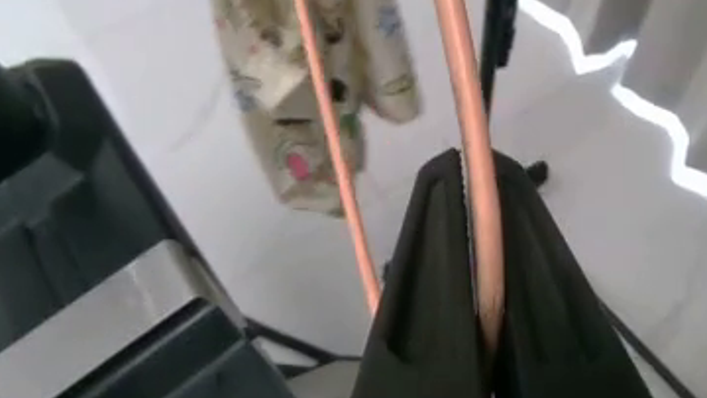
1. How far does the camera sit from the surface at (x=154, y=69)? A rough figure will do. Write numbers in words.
fifty-eight inches
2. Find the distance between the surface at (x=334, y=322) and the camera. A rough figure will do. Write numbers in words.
forty-six inches
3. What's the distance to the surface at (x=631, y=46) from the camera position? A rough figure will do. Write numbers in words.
fifty inches
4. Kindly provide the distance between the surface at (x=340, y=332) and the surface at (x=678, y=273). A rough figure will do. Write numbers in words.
twenty-five inches
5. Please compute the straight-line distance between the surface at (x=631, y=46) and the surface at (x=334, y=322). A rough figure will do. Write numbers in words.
thirty-two inches
